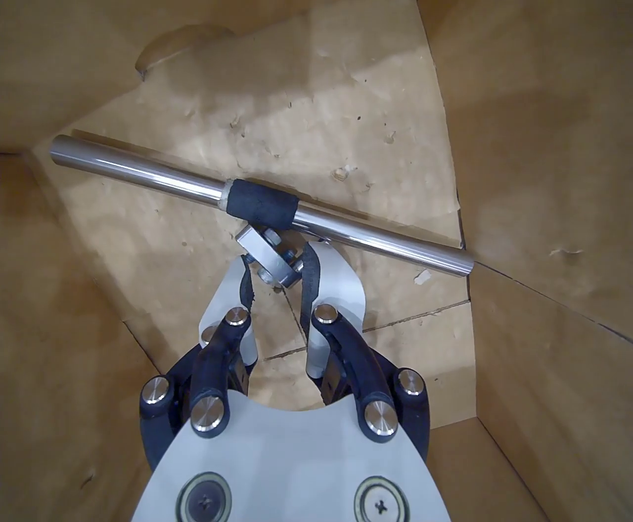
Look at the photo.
Query: depth from camera for point <357, 261>
1. 0.231 m
2. 0.115 m
3. 0.081 m
4. 0.163 m
Result: 4.
